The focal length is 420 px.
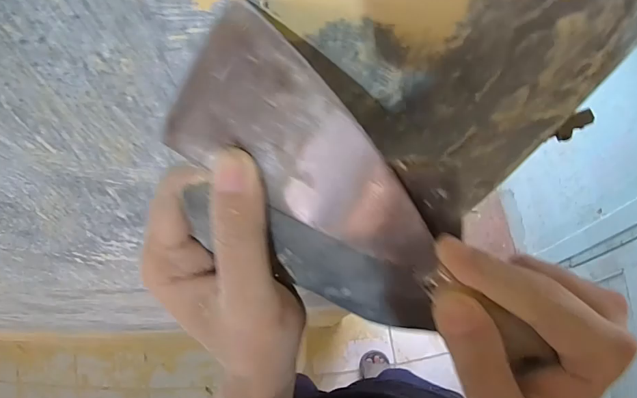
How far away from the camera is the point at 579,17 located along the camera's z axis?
0.476 ft

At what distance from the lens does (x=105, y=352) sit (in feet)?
4.402

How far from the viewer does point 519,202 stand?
5.868 feet

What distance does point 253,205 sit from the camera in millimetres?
160

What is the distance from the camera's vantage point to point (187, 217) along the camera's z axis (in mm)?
177

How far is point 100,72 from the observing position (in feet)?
0.472

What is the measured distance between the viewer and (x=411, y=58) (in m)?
0.167

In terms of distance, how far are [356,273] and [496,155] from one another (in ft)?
0.504

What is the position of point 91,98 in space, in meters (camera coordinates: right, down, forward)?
(-0.097, -0.042, 0.157)

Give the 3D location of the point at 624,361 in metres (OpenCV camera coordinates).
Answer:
(0.123, 0.067, 0.128)

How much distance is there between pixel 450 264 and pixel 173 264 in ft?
0.382

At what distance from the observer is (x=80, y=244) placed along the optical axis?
0.324 meters

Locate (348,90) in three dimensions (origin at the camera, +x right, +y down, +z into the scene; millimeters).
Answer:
(13, -48, 183)

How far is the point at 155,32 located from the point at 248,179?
0.065 m

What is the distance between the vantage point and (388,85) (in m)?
0.184
